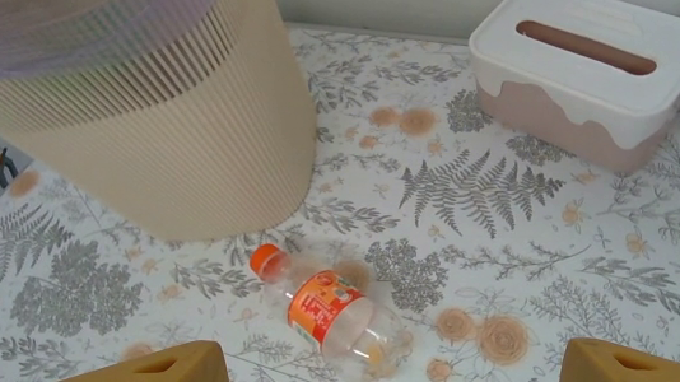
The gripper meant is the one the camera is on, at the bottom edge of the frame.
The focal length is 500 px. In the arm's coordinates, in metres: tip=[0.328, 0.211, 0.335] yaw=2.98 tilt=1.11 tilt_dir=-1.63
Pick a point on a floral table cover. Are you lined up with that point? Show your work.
Floral table cover: pixel (510, 250)
Where the gripper would land, going straight down: below the image
Gap right in the image ≈ 0.040 m
Gap up in the image ≈ 0.189 m
Image right, in the arm's axes = (cos(yaw), sin(yaw)) = (cos(2.98), sin(2.98)) = (-0.987, 0.161)
Image up, in the arm's axes = (-sin(yaw), cos(yaw)) = (-0.161, -0.987)
Move = gap right * image right + gap up * image up = 0.040 * (-0.987, 0.161) + 0.189 * (-0.161, -0.987) = (-0.070, -0.180) m
Target = tip + move = (0.328, 0.211) + (-0.070, -0.180) = (0.258, 0.031) m
Length of the move = sqrt((-0.070)^2 + (-0.180)^2) = 0.193 m
Lined up (within 0.02 m)? 0.193 >= 0.02, so no
